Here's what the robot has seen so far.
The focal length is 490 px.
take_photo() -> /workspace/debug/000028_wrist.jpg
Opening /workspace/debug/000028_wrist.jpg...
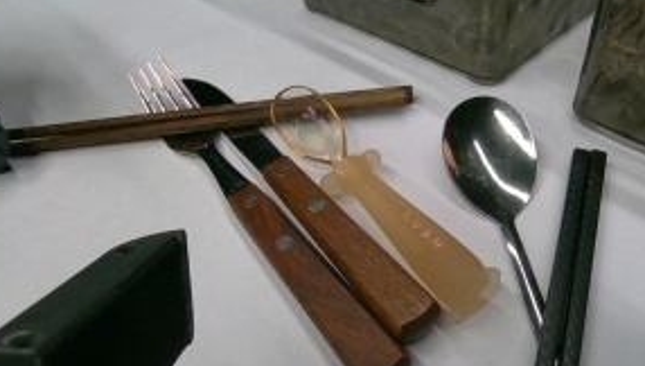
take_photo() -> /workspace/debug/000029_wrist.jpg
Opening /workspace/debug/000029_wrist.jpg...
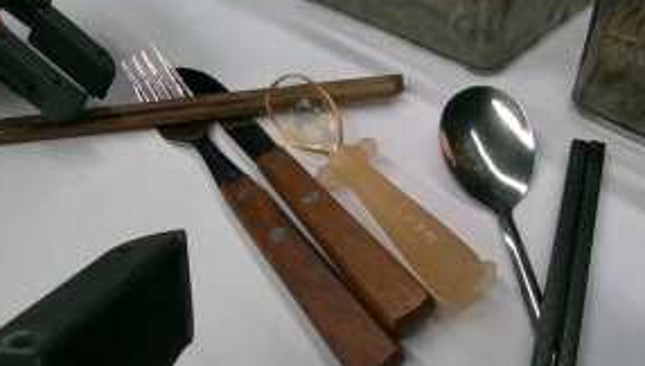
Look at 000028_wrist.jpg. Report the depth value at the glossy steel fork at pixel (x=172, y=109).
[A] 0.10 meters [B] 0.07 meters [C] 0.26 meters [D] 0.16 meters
[C]
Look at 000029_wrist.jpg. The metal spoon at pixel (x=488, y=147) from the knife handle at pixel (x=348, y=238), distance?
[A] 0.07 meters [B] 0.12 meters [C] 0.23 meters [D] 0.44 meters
[A]
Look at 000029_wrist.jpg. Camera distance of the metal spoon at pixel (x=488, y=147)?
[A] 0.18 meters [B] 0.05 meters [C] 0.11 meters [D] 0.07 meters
[A]
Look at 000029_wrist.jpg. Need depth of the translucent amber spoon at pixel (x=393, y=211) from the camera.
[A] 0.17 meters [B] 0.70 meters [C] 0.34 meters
[A]
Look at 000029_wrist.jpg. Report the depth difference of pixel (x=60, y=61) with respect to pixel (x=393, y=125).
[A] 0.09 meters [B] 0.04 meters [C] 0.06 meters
[B]
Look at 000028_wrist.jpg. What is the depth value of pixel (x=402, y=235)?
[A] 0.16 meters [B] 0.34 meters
[A]
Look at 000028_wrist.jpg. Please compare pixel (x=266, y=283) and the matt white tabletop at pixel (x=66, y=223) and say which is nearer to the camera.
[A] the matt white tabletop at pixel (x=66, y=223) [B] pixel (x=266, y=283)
[B]
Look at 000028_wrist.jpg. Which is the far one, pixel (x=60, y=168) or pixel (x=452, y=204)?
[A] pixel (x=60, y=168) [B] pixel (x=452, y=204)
[A]
